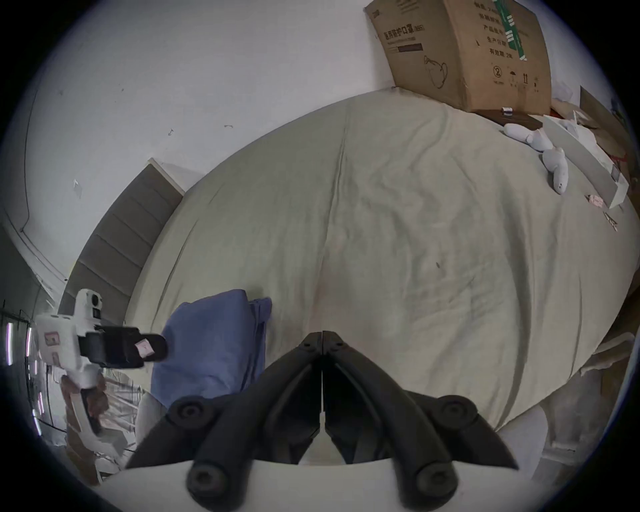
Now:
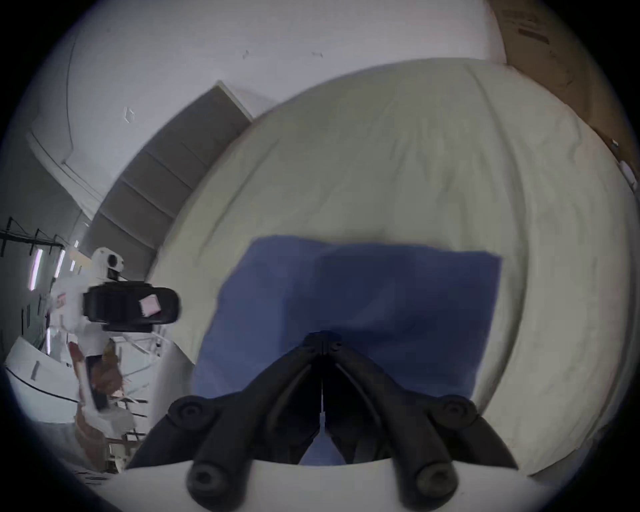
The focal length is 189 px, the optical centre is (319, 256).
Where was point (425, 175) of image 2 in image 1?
[264, 245]
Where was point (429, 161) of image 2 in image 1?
[269, 232]
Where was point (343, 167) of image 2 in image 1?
[226, 248]
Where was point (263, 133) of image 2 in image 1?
[189, 214]
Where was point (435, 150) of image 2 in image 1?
[275, 222]
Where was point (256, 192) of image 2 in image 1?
[183, 272]
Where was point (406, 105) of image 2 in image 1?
[274, 179]
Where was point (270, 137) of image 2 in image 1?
[192, 219]
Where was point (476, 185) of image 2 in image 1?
[291, 242]
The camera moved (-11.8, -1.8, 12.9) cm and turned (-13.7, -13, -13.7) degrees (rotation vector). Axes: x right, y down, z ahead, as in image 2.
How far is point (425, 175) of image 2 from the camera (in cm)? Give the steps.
In image 1: (264, 245)
Lens distortion: too large to triangulate
Depth: about 16.7 cm
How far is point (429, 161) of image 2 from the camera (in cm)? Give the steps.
In image 1: (269, 232)
Lens distortion: too large to triangulate
Depth: about 17.2 cm
